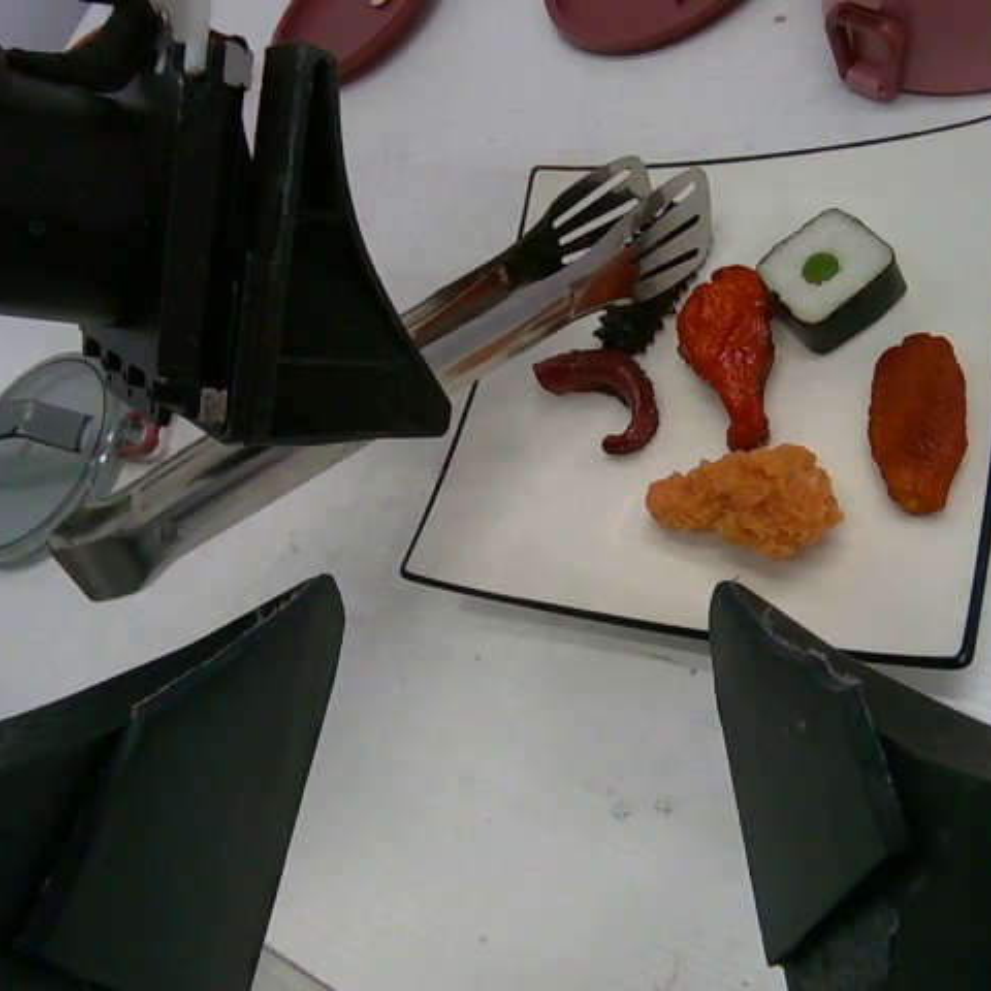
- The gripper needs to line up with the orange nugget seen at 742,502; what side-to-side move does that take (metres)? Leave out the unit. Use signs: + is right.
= 0.066
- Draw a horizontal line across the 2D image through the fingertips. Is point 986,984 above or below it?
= below
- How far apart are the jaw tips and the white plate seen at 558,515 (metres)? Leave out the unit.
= 0.184
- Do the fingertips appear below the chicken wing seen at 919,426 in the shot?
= yes
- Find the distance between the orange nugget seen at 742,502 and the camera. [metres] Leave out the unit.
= 0.266
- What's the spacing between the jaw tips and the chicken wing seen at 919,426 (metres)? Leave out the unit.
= 0.180
